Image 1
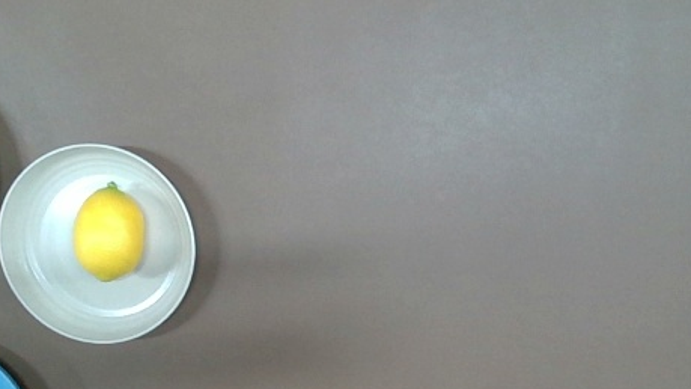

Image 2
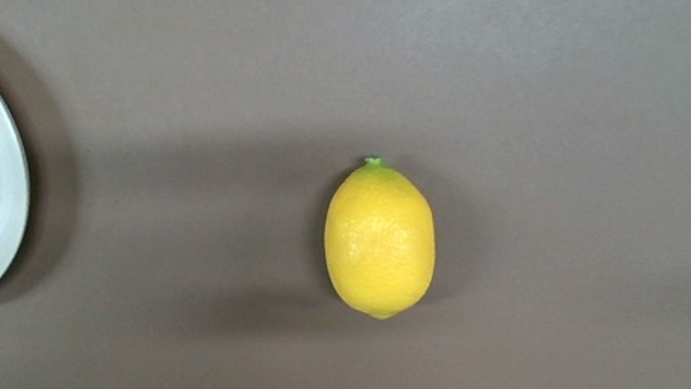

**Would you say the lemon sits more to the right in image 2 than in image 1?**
yes

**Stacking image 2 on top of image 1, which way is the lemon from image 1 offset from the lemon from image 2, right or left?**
left

